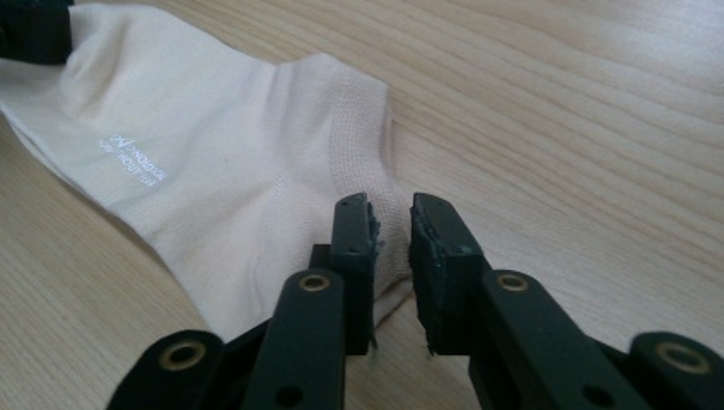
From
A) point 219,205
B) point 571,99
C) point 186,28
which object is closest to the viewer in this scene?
point 219,205

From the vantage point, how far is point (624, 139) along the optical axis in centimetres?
12.7

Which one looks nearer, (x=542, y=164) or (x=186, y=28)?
(x=542, y=164)

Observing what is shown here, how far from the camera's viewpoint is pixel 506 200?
0.12 metres

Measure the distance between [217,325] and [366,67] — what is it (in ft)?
0.37

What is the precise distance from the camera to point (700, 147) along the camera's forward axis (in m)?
0.12

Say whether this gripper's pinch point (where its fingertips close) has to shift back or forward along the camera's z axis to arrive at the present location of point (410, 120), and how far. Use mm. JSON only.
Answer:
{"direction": "forward", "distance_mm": 30}

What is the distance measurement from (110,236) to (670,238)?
0.19 metres

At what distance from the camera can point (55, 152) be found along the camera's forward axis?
0.14 m

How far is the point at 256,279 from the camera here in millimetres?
100

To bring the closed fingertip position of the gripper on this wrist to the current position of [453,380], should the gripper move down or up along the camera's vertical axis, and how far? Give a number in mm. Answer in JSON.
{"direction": "down", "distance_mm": 42}

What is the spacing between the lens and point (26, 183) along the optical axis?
0.15m

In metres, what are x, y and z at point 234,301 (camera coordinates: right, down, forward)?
(-0.034, 0.026, 0.101)

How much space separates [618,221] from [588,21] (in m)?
0.09

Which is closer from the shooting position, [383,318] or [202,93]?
[383,318]

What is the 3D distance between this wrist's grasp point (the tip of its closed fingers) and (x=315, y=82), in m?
0.05

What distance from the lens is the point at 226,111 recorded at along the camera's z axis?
0.13m

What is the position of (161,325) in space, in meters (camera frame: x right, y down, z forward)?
(-0.067, 0.040, 0.124)

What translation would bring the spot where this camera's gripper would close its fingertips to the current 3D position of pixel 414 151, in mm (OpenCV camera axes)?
(11, -28, 24)

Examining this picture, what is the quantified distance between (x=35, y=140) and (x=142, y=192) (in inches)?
2.35

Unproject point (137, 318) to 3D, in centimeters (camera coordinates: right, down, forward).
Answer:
(-7.6, 3.8, 12.6)

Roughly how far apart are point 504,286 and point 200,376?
0.176 feet

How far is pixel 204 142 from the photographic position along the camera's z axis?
127 millimetres

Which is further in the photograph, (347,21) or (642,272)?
(347,21)

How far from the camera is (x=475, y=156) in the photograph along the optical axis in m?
0.13

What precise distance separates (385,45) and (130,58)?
10.8 cm

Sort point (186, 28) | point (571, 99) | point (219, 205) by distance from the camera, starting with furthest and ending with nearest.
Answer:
1. point (186, 28)
2. point (571, 99)
3. point (219, 205)
